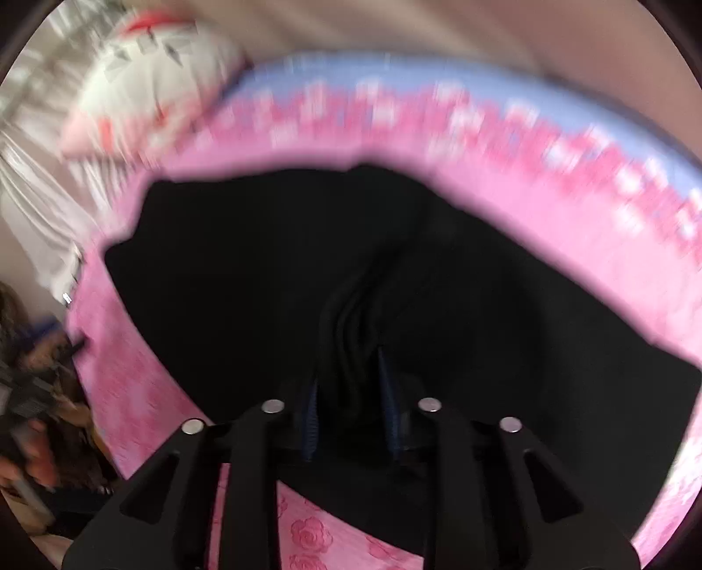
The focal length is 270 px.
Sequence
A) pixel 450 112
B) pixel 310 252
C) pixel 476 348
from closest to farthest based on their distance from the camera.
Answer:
pixel 476 348, pixel 310 252, pixel 450 112

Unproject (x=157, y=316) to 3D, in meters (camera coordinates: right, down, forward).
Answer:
(-0.198, 0.027, 0.233)

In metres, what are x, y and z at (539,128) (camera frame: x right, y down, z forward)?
(0.225, -0.189, 0.210)

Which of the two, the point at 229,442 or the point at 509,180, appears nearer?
the point at 229,442

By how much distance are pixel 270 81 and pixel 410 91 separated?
293 mm

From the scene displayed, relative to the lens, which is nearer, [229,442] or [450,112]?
[229,442]

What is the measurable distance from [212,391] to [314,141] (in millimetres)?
302

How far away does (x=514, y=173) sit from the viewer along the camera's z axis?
8.04 inches

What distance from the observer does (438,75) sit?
10.93 inches

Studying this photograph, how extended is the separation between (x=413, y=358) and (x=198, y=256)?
0.217m

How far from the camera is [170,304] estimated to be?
23.1 cm

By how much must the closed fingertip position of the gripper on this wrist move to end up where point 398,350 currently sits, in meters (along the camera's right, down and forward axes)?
(0.028, -0.002, 0.022)

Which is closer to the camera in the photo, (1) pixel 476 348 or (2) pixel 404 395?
(2) pixel 404 395

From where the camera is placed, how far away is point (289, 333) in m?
0.184

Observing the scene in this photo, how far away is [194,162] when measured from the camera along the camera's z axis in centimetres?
36.3

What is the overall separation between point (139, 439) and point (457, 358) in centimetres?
35.9

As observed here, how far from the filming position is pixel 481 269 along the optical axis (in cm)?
16.0

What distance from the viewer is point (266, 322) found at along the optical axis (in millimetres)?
192

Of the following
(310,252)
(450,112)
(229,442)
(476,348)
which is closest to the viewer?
(229,442)

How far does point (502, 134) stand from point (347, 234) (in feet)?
0.715

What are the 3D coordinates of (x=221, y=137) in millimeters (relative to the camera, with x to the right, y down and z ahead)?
(-215, -263, 374)

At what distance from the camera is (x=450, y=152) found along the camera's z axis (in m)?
0.237

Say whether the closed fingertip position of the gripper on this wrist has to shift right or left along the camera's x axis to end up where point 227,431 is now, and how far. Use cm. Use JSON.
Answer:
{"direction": "left", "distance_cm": 3.8}

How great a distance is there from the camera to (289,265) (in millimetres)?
203

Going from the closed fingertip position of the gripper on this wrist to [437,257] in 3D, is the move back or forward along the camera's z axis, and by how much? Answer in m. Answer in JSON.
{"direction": "forward", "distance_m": 0.037}

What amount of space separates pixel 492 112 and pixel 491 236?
0.208 m

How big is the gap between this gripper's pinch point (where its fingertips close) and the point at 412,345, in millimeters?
43
